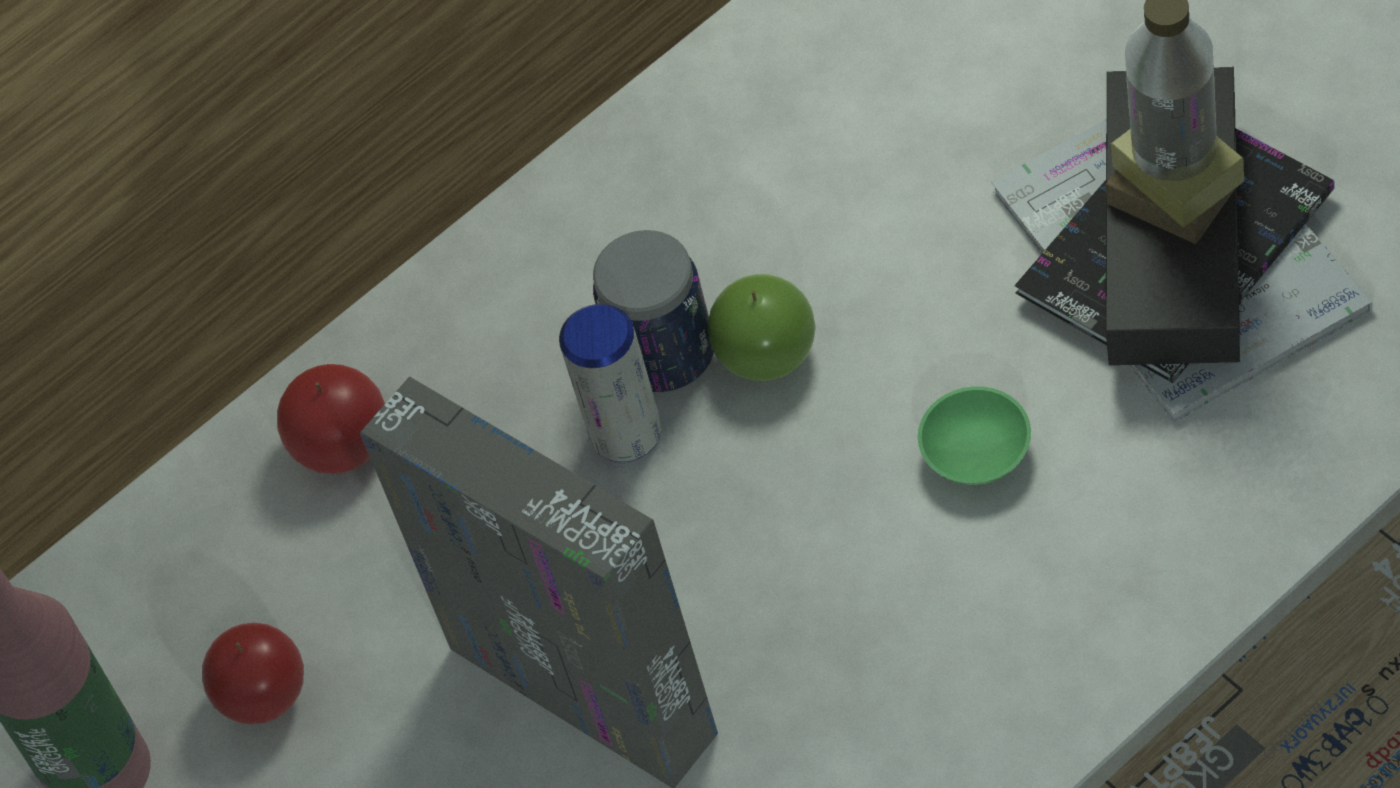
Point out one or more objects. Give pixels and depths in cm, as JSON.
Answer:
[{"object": "box", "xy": [544, 580], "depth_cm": 231.3}, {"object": "can", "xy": [610, 382], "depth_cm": 253.6}]

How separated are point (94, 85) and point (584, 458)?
1.840 feet

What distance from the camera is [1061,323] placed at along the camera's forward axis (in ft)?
8.655

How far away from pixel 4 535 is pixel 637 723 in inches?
37.18

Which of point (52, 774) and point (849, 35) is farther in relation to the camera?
point (849, 35)

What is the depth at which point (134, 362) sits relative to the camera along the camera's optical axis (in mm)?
3150

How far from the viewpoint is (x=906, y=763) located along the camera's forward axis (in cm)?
246.5

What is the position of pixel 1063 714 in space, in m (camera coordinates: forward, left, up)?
(2.468, -0.246, -0.217)

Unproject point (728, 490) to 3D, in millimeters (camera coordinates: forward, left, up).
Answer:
(2602, -20, -69)

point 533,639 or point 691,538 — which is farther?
point 691,538

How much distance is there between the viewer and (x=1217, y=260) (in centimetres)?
256.6

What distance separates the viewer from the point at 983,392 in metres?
2.590

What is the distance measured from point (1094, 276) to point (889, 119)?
0.228 metres

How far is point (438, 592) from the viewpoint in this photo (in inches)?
97.56

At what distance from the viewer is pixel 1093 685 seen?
247.7cm

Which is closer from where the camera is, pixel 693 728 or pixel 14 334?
pixel 693 728

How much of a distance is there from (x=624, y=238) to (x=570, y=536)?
0.397 meters

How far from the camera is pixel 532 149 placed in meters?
3.371
